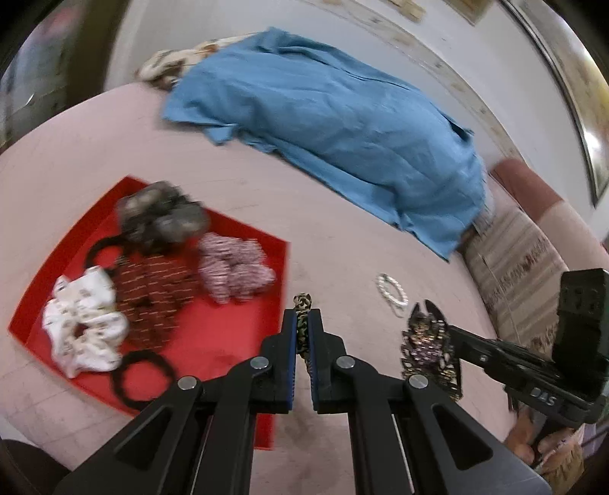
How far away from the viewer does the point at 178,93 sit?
405 mm

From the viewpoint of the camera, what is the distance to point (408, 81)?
2.111ft

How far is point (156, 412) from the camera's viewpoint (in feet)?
0.164

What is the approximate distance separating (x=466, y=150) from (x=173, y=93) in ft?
2.988

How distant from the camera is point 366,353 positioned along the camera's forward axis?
28.2 centimetres

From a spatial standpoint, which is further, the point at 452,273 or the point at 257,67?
the point at 452,273

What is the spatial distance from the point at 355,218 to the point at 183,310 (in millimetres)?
410

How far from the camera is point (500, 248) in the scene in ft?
2.030

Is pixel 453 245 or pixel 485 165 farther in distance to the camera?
pixel 485 165

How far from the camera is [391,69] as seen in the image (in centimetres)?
62.2

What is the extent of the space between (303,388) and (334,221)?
32.5 centimetres

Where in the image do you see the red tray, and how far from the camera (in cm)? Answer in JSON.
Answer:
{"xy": [232, 343], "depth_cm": 20.7}

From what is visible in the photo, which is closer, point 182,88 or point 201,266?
point 201,266

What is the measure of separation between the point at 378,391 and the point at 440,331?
11.5 centimetres

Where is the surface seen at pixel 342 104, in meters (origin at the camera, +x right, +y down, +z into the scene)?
(0.102, -0.385, 0.503)

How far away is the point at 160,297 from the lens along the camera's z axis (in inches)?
6.52

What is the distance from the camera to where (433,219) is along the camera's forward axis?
26.19 inches

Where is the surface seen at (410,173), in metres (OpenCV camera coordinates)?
(0.296, -0.222, 0.563)
